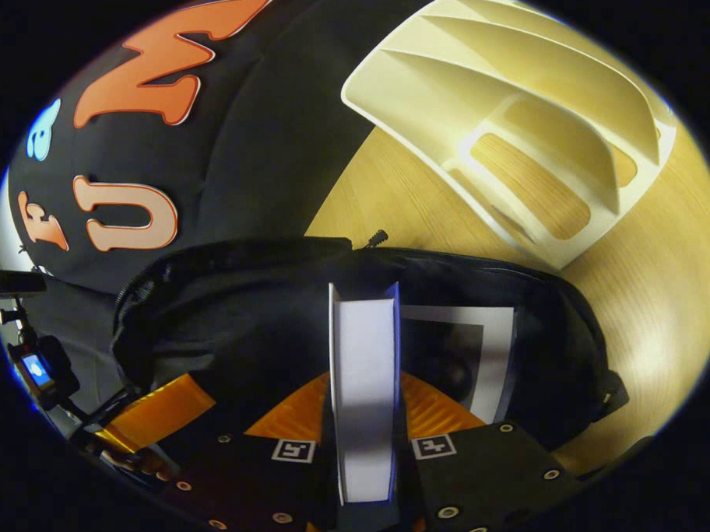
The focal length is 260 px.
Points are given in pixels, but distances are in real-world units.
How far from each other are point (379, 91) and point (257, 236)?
1.809ft

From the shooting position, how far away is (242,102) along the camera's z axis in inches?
12.20

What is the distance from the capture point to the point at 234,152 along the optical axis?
15.75 inches

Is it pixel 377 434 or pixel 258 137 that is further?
pixel 258 137

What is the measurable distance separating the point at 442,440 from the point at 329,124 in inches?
21.16

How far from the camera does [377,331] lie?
0.110m

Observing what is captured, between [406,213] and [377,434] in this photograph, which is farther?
[406,213]

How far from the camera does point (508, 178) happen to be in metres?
0.213

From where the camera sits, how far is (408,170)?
0.364 m

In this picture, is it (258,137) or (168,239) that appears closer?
(258,137)

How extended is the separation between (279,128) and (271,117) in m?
0.035

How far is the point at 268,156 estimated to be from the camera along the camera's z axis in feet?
1.457

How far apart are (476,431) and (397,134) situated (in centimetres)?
20.5

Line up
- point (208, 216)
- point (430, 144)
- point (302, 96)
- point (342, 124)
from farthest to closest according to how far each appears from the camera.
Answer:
point (208, 216) → point (342, 124) → point (302, 96) → point (430, 144)

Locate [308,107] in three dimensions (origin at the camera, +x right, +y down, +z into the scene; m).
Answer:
(-0.085, -0.335, 0.372)

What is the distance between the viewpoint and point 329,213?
0.589 m

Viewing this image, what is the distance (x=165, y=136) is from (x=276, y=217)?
37.3 centimetres

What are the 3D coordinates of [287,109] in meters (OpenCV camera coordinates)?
(-0.122, -0.326, 0.360)

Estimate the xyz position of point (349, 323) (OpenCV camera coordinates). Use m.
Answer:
(-0.003, 0.030, 0.112)

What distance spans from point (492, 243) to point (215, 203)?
0.547m

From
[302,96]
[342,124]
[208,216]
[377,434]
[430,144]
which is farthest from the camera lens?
[208,216]

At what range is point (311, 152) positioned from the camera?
47.5 centimetres

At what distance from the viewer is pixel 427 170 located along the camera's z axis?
1.076ft
